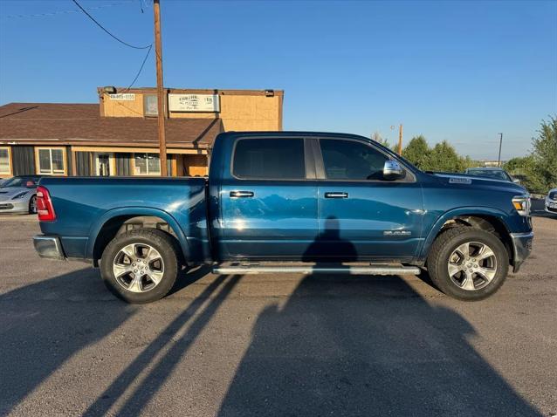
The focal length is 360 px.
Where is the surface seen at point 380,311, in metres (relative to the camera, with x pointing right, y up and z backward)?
(1.16, -1.17, -4.10)

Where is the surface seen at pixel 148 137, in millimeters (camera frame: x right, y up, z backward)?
(-6508, 3573, -18114)

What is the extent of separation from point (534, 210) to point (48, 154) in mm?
23980

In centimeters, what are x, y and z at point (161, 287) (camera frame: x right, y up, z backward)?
(-140, -95, -432)

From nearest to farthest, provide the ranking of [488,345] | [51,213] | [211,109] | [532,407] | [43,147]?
[532,407]
[488,345]
[51,213]
[43,147]
[211,109]

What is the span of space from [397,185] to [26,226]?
10692 mm

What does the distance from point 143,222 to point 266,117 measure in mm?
19422

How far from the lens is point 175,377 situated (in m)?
2.77

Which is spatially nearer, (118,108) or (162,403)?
(162,403)

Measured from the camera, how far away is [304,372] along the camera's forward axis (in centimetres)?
285

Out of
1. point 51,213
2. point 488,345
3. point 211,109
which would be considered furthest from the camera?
point 211,109

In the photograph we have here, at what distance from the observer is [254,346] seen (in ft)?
10.7

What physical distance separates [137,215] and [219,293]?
4.64 ft

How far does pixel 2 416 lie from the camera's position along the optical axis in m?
2.33

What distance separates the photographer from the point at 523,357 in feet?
10.2

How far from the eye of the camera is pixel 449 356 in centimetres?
310

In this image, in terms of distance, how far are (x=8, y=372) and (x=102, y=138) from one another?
16.8 meters

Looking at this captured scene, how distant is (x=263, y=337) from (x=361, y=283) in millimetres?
2118

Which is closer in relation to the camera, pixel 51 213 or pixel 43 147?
pixel 51 213

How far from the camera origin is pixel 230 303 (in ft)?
14.1

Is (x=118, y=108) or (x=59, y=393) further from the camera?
(x=118, y=108)

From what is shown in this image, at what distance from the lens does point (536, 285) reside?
5.05 metres

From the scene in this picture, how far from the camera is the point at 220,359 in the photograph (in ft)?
9.94
